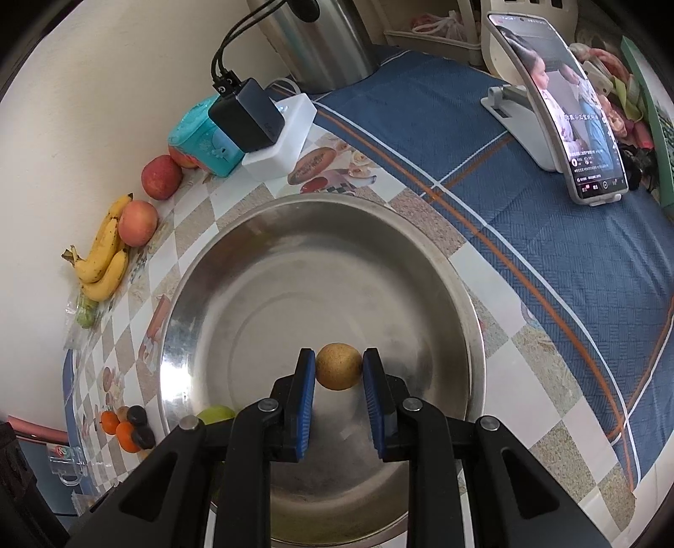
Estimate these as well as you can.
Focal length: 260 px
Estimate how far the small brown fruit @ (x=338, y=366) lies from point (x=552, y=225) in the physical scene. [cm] roughly 16.9 cm
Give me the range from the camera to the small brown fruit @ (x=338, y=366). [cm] roughly 12.6 cm
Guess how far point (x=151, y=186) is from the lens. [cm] roughly 31.0 cm
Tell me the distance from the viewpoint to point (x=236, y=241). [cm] roughly 19.3 cm
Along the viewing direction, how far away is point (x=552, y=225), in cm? roughly 12.7 cm
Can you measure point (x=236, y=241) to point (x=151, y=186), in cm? roughly 27.3 cm
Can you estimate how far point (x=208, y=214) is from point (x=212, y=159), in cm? roughly 6.8 cm
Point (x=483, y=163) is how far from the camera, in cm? roughly 16.0 cm
